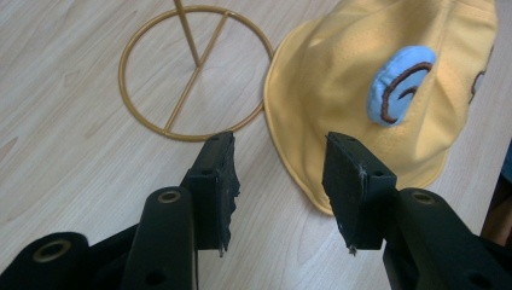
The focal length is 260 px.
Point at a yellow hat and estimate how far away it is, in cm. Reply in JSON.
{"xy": [374, 91], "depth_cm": 13.3}
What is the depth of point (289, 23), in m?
0.293
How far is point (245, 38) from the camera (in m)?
0.285
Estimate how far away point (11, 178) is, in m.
0.232
